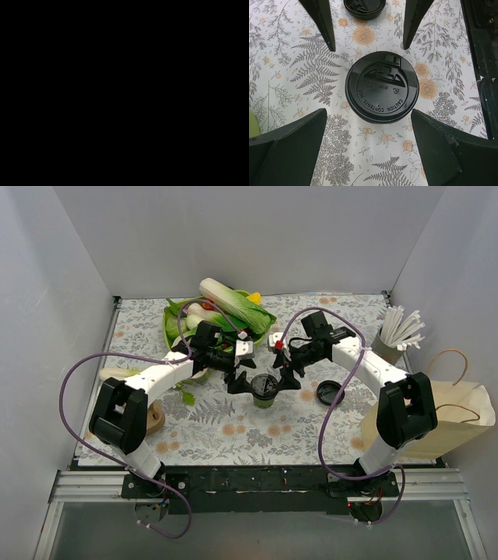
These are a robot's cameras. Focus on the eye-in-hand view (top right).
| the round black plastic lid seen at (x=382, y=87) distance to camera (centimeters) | 17.4 |
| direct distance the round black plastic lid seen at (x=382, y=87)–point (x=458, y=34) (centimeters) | 28.2 |
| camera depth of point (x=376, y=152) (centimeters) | 26.6 |
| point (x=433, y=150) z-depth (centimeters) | 9.8 |
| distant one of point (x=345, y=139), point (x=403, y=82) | point (x=345, y=139) |
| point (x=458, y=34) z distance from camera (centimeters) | 34.3 |
